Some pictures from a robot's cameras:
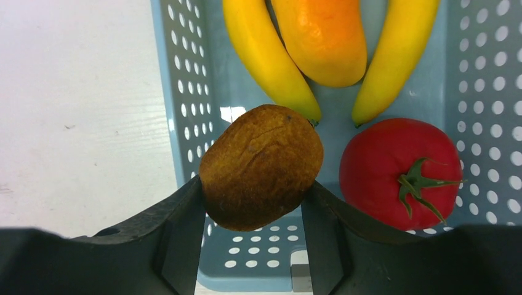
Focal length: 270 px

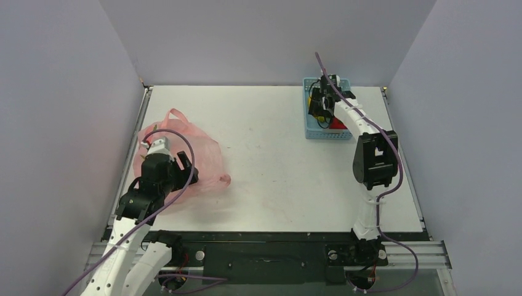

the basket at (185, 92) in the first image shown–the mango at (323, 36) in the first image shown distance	99 mm
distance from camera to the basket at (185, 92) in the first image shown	176 mm
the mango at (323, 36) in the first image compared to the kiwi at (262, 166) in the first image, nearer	the kiwi
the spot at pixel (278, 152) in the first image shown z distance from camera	114 mm
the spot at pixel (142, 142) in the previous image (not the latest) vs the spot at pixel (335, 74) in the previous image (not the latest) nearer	the spot at pixel (335, 74) in the previous image (not the latest)
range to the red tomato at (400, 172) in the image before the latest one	169 mm
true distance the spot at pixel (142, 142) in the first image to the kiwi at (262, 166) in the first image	178 mm
